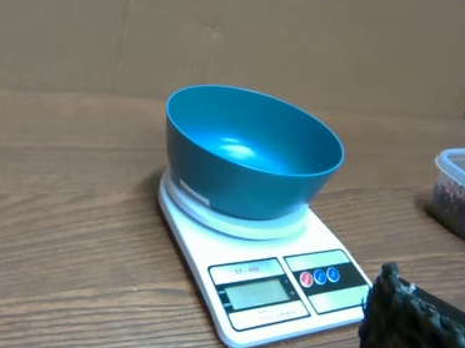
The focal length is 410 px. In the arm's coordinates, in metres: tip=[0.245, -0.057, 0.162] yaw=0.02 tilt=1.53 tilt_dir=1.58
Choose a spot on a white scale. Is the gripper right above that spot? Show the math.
White scale: at (283, 281)
Where the gripper would land: below the image
Offset right in the image: about 0.119 m
Offset up in the image: about 0.169 m
Image right, in the arm's axes = (cos(yaw), sin(yaw)) = (cos(0.02), sin(0.02)) = (1.000, 0.020)
Image up, in the arm's axes = (-sin(yaw), cos(yaw)) = (-0.020, 1.000)
Move = offset right * image right + offset up * image up = 0.119 * (1.000, 0.020) + 0.169 * (-0.020, 1.000) = (0.116, 0.171) m
Target = tip + move = (0.245, -0.057) + (0.116, 0.171) = (0.361, 0.114) m
Length of the move = sqrt(0.116^2 + 0.171^2) = 0.207 m
Lined up (within 0.02 m)? 0.207 >= 0.02, so no
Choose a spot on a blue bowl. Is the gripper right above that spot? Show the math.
Blue bowl: at (255, 154)
Where the gripper would land: below the image
Offset right in the image: about 0.113 m
Offset up in the image: about 0.327 m
Image right, in the arm's axes = (cos(yaw), sin(yaw)) = (cos(0.02), sin(0.02)) = (1.000, 0.020)
Image up, in the arm's axes = (-sin(yaw), cos(yaw)) = (-0.020, 1.000)
Move = offset right * image right + offset up * image up = 0.113 * (1.000, 0.020) + 0.327 * (-0.020, 1.000) = (0.106, 0.329) m
Target = tip + move = (0.245, -0.057) + (0.106, 0.329) = (0.351, 0.272) m
Length of the move = sqrt(0.106^2 + 0.329^2) = 0.346 m
Lined up (within 0.02 m)? 0.346 >= 0.02, so no
